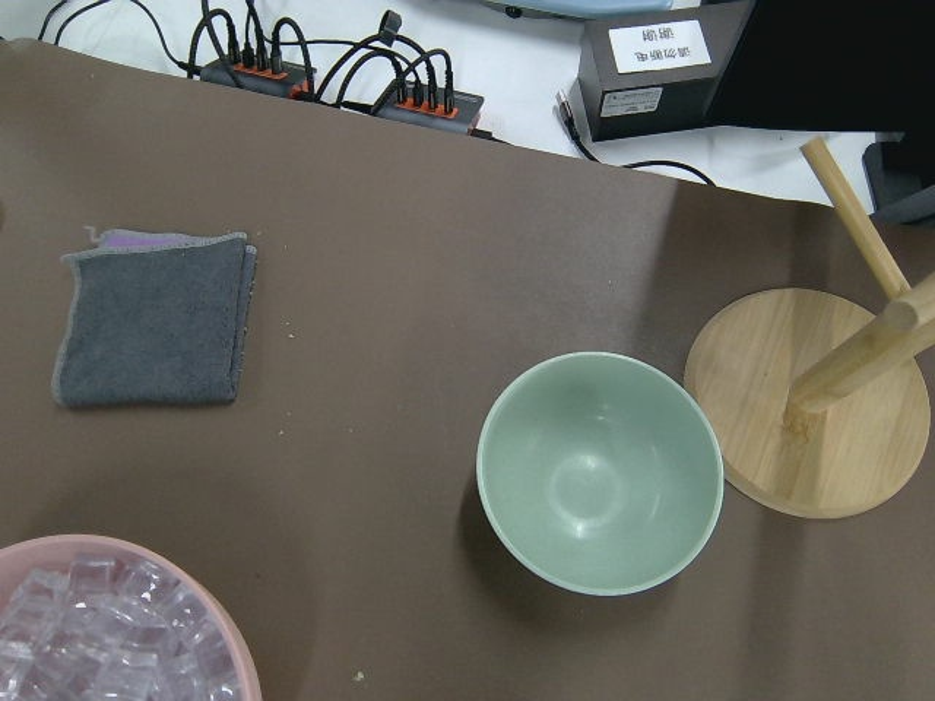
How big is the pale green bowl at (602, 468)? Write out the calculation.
Real size ≈ 13.4 cm
Opposite edges: (476, 473), (722, 473)
Apparent size = 722 - 476 = 246 px
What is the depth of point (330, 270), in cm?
48.5
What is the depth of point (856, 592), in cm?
39.4
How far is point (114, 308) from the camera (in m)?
0.472
